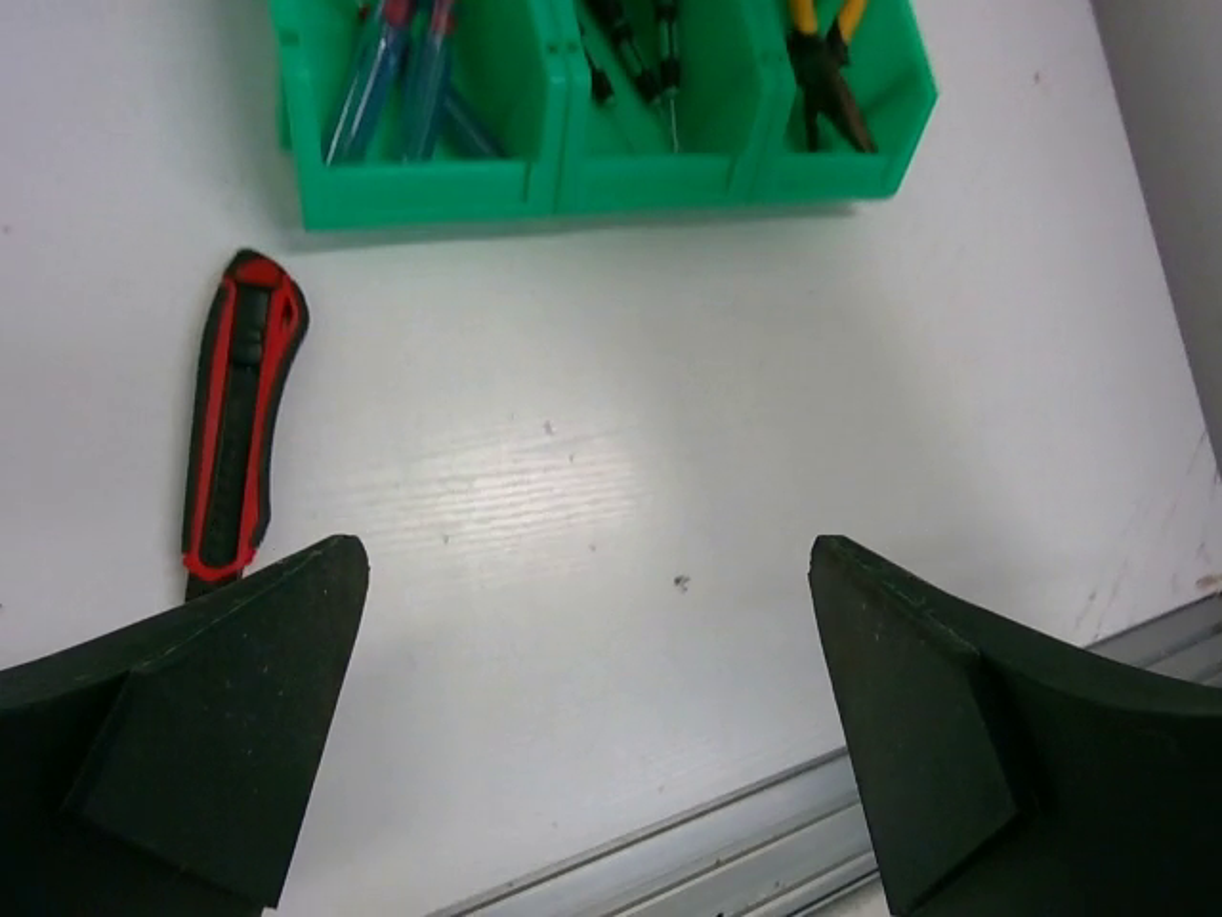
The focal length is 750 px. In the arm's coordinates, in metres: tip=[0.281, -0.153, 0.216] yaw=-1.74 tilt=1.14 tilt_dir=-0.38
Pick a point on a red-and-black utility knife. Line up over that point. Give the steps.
Red-and-black utility knife: at (256, 325)
Spot straight below the gripper: (414, 596)
Offset right in the image ≈ -0.076 m
Offset up in the image ≈ 0.112 m
Image right, in the arm's axes = (cos(yaw), sin(yaw)) = (cos(-1.74), sin(-1.74)) = (-0.168, -0.986)
Image up, in the arm's axes = (-sin(yaw), cos(yaw)) = (0.986, -0.168)
Move = offset right · image right + offset up · image up = -0.076 · (-0.168, -0.986) + 0.112 · (0.986, -0.168) = (0.123, 0.056) m
Target = tip + move = (0.281, -0.153) + (0.123, 0.056) = (0.404, -0.097) m
Distance to move = √(0.123² + 0.056²) = 0.135 m
Lined up before the move (within 0.02 m)? 0.135 ≥ 0.02, so no
